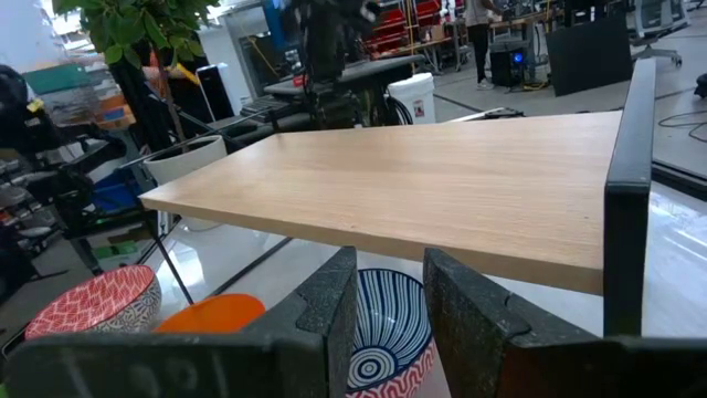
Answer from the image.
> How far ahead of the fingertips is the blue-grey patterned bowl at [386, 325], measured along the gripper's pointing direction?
16.3cm
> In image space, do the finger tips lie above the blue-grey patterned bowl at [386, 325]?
yes
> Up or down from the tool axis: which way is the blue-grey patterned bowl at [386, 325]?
down
